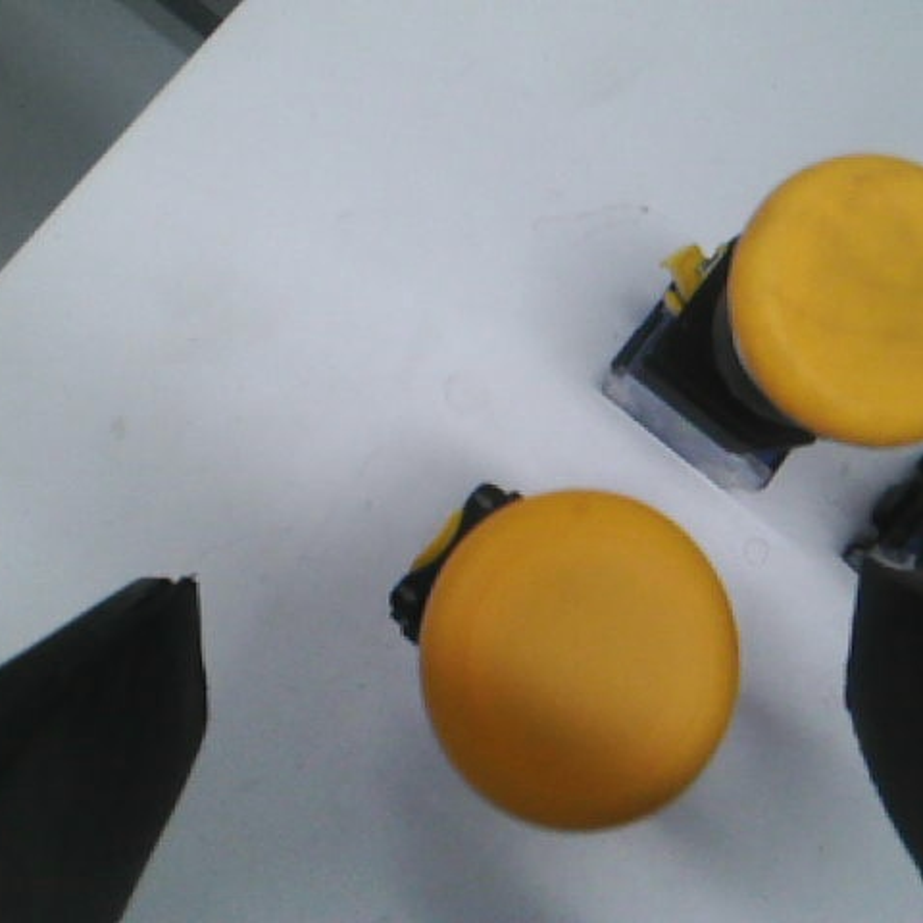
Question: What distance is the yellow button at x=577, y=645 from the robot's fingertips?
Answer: ~1.2 centimeters

